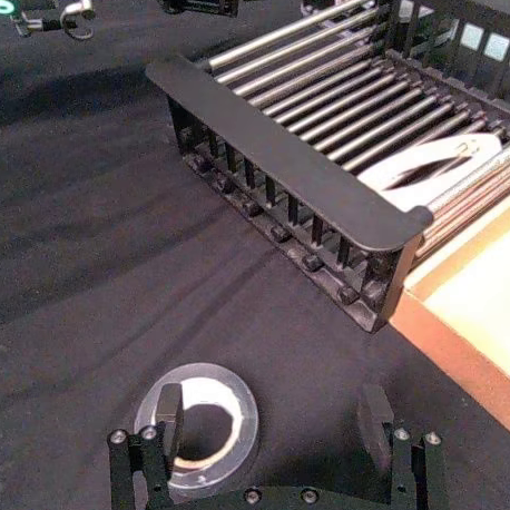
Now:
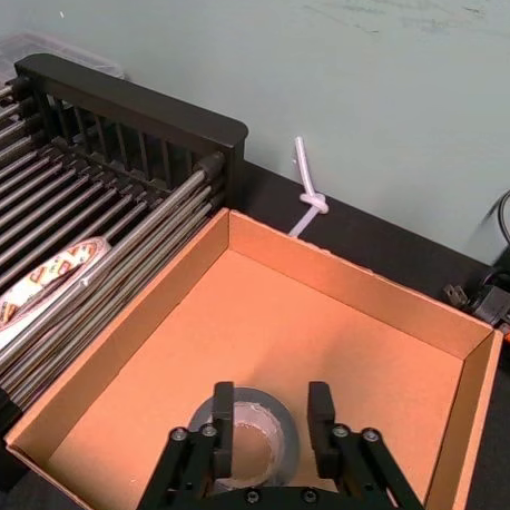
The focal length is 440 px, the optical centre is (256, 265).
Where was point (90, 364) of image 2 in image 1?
[467, 244]
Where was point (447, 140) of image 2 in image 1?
out of view
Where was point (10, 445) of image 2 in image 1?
[408, 289]
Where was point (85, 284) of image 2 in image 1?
[500, 162]
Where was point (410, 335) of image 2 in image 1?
out of view
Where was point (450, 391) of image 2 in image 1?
out of view
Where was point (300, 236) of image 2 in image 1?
out of view
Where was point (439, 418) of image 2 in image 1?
out of view
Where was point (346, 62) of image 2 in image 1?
out of view
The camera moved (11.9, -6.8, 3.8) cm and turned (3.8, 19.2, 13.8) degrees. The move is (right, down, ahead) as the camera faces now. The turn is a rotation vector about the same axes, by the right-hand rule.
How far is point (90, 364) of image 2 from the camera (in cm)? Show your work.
Match in image 1: (467, 244)
Lens distortion: small
With the camera's turn undone = (467, 244) rotated by (-3.8, -19.2, -13.8) degrees = (300, 245)
Shift in x = 300 - 90 = 210 px
Pixels from centre = 300 - 256 = 44 px
Depth = (focal length × move right - pixels from centre × move ahead) / shift = (440 × 11.9 - 44 × 3.8) / 210 = (5236 - 167.2) / 210 = 5068.8 / 210 = 24.1 cm
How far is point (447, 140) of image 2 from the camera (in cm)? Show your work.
Match in image 1: out of view, so can't triangulate
Depth ≈ 31.5 cm
